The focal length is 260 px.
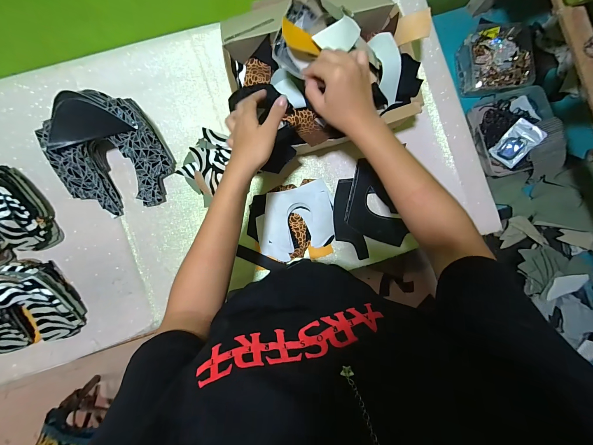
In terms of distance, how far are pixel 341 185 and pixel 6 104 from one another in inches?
28.53

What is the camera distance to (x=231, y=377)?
0.193 m

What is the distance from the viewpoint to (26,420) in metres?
1.228

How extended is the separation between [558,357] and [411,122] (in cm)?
48.8

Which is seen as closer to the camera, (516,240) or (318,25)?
(318,25)

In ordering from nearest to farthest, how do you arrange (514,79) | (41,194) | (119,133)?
(119,133) < (41,194) < (514,79)

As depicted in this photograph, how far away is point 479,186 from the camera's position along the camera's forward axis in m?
0.561

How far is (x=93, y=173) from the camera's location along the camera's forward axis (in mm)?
505

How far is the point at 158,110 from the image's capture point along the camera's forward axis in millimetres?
554

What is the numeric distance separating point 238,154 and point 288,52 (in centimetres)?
17.9

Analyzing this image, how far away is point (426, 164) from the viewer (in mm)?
570

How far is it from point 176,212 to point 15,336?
374 mm

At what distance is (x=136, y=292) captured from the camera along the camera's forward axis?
54.2 cm

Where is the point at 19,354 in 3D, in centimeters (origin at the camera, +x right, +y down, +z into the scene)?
(-54.7, 26.0, 51.4)

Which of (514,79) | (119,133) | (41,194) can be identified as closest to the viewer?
(119,133)

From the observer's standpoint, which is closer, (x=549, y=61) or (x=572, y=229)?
(x=572, y=229)

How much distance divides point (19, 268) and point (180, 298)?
0.424 m

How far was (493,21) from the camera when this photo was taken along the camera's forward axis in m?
0.702

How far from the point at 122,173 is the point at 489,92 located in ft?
2.932

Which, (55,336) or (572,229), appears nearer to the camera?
(55,336)

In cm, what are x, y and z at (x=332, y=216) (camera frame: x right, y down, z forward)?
(7.7, -1.2, 55.4)

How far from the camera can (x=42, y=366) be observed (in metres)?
0.525

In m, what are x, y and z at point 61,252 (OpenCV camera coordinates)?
(-0.487, 0.063, 0.540)
